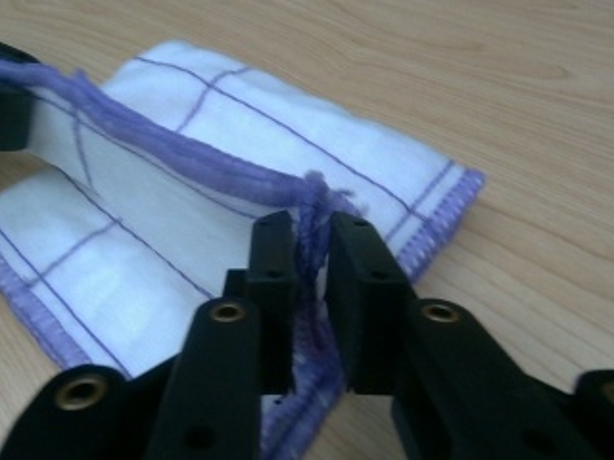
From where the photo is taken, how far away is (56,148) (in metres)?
0.136

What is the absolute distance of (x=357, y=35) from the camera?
235 mm

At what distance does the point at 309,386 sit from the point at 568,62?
7.97 inches

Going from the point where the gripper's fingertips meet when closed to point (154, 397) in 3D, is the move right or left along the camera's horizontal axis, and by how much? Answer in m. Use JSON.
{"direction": "left", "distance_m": 0.021}

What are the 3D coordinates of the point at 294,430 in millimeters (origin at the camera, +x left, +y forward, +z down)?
(4, 111, 54)

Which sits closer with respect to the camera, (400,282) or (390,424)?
(400,282)

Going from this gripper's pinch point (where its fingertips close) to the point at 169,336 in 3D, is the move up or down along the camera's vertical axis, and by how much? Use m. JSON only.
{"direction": "down", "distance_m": 0.025}

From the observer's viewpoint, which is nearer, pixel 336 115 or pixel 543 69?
pixel 336 115

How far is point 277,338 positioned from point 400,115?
0.483 feet

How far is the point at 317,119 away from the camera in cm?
14.7

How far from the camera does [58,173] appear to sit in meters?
0.161

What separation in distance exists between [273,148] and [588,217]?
115mm

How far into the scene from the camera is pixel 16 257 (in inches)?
5.35

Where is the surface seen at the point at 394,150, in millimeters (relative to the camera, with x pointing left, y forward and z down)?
(-28, 140, -26)

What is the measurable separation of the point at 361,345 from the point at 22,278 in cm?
12.1

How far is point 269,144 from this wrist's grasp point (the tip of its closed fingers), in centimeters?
4.9

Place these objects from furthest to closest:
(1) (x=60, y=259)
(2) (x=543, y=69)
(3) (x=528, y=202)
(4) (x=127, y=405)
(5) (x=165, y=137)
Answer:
(2) (x=543, y=69) > (3) (x=528, y=202) > (1) (x=60, y=259) > (5) (x=165, y=137) > (4) (x=127, y=405)

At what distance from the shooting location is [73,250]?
14.3cm

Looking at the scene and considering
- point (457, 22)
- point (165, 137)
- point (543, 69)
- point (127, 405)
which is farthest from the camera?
point (457, 22)

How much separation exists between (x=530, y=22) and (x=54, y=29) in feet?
0.943

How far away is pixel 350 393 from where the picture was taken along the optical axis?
0.119 m

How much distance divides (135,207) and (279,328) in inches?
3.31

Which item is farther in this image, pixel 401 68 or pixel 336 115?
pixel 401 68

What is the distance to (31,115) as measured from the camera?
129 mm

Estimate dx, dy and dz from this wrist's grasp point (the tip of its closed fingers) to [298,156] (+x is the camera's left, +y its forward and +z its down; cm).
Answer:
(0.1, 2.8, -3.1)

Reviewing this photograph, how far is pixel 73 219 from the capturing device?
15.0cm

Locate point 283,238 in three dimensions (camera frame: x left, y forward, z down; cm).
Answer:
(0.5, 8.6, 0.2)
